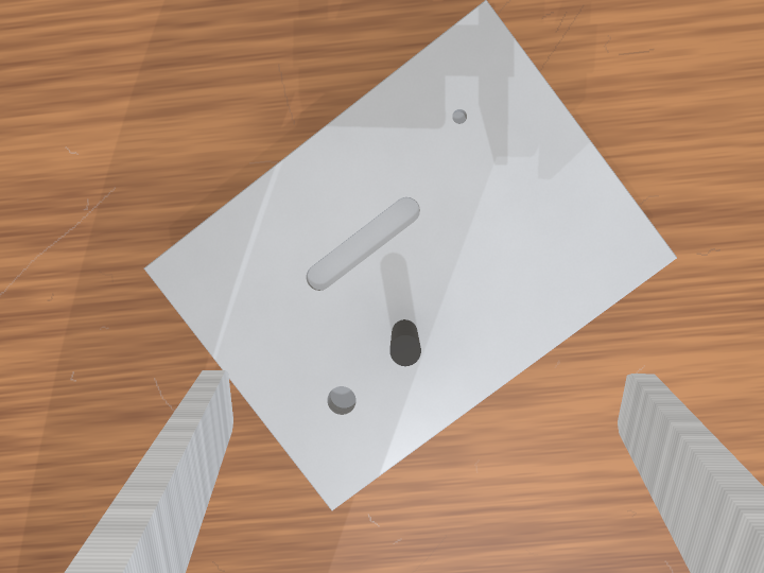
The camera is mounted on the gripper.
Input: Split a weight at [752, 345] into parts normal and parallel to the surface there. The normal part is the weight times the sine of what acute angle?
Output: 90°
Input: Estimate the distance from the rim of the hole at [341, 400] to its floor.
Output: 1 centimeter
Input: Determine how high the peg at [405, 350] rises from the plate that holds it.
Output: 4 centimeters
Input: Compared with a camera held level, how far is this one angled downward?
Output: 86°
